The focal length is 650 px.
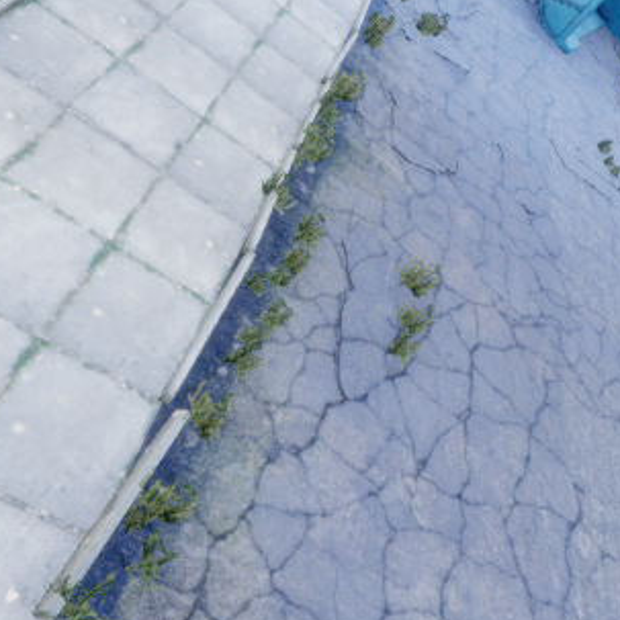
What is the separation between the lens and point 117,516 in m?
4.80

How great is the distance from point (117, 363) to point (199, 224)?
1.60 m

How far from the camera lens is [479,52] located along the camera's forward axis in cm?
1225

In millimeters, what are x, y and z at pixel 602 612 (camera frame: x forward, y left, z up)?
(7084, -3021, -3003)

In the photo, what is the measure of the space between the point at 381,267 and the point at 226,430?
2740mm

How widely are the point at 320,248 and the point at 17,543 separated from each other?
3.73 meters

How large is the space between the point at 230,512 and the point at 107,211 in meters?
2.65

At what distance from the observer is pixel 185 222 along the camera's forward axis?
20.7 ft

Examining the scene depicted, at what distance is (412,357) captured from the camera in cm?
719

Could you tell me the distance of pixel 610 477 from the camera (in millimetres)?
8185

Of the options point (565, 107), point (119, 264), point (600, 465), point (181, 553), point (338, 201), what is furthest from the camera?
point (565, 107)

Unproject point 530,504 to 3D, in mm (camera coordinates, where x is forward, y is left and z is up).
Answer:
(7201, -2365, -1982)

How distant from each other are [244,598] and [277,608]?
27 cm

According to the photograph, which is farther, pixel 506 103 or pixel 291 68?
pixel 506 103

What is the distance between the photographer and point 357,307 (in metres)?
6.99

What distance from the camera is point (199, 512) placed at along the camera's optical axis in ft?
17.3

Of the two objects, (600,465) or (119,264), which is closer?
(119,264)

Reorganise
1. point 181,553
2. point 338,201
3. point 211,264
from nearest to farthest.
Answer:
point 181,553 < point 211,264 < point 338,201

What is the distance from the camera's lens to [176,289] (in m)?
5.94

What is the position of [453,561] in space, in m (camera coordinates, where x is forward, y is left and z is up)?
(6.32, -1.33, -2.17)

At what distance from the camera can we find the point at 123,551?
16.0ft

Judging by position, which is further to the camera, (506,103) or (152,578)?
(506,103)

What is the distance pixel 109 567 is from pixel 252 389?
166 centimetres
